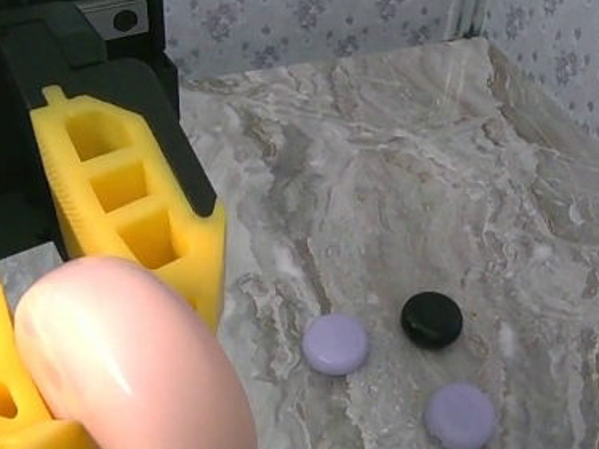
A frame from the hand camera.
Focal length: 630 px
Relative to the gripper, which way, left or right in the camera view, is the lilac puck seen at (x=460, y=419)'s sideways misalignment?
=> Right.
If the black puck seen at (x=431, y=318) were knocked straight sideways toward the closer of the photo's left and right edges, which edge would it head for, right or left?
=> Right.
